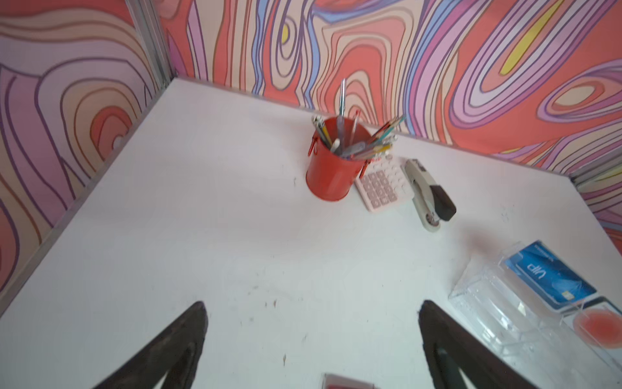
**If the robot grabbed the red pen cup at pixel <331, 175> when it meant to grab the stapler at pixel <429, 195>, did it err to the right or left?**
left

**To come at the stapler at pixel <429, 195> from its side facing the gripper, should you approach it from its right or left, in the camera's view?**
left

